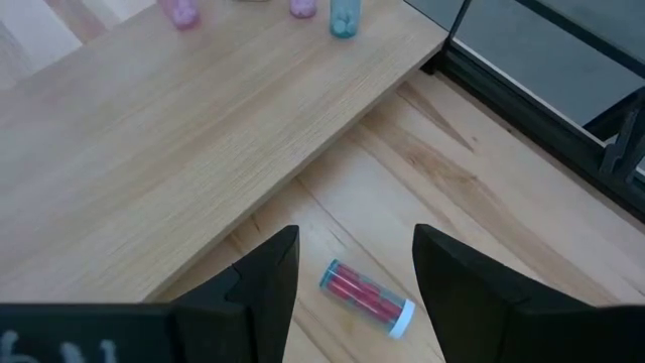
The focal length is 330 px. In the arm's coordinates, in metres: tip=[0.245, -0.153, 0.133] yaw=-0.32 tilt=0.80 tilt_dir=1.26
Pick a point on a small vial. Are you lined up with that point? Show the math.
Small vial: at (346, 283)
Spot straight below the gripper: (345, 289)
Error right in the image ≈ 0.000 m
Error up in the image ≈ 0.004 m
Image right, in the arm's axes = (cos(yaw), sin(yaw)) = (cos(-0.32), sin(-0.32)) = (0.949, -0.315)
Image up, in the arm's axes = (-sin(yaw), cos(yaw)) = (0.315, 0.949)
Move = error right · image right + error up · image up = 0.000 · (0.949, -0.315) + 0.004 · (0.315, 0.949) = (0.001, 0.004) m
Goal = tip + move = (0.245, -0.153) + (0.001, 0.004) = (0.246, -0.149) m
Length of the move = √(0.001² + 0.004²) = 0.004 m
Lined up (within 0.02 m)? 0.004 < 0.02, so yes
